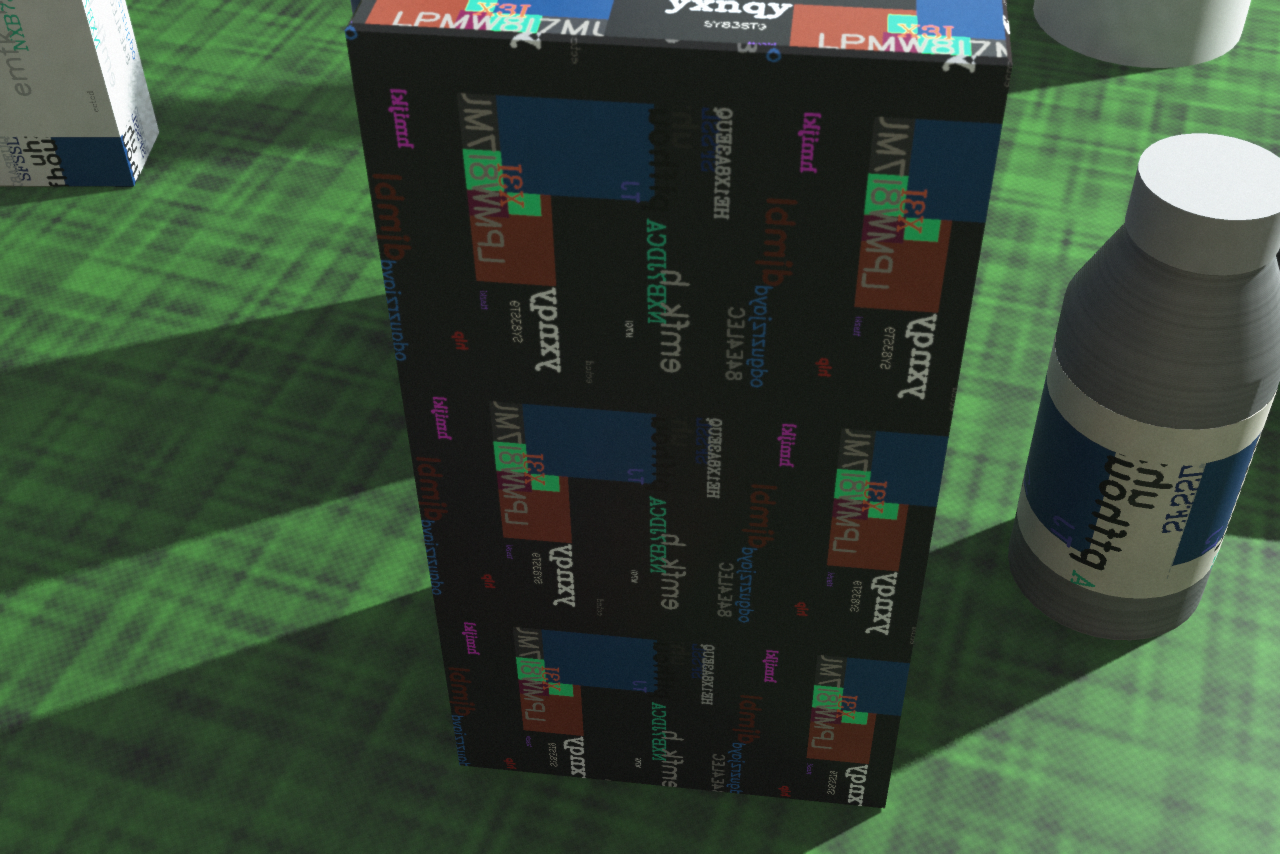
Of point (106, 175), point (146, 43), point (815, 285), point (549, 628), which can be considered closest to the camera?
point (815, 285)

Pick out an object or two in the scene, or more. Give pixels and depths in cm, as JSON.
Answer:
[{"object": "bottle", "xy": [1155, 394], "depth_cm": 31.1}]

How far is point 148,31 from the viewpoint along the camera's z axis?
57.9 centimetres

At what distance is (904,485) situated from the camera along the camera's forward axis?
0.262 metres

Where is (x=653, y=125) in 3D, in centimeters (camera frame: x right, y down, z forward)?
(0.2, -4.3, 22.0)

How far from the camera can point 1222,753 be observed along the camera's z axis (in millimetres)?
338

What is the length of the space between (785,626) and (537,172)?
10.7 centimetres

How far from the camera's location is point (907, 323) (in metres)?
0.239

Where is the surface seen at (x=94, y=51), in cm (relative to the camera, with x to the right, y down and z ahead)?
(-16.6, -11.4, 46.9)

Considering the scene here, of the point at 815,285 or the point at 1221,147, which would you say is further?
the point at 1221,147

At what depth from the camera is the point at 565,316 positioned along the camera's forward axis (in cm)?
24.6

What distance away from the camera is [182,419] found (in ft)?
1.380

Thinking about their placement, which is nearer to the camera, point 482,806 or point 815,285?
point 815,285

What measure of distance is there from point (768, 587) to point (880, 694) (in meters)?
0.037

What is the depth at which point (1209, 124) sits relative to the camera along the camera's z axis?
0.523 meters

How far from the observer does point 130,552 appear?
1.263 feet

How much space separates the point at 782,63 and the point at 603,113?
0.027 meters

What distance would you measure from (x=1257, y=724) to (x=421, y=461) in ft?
0.651
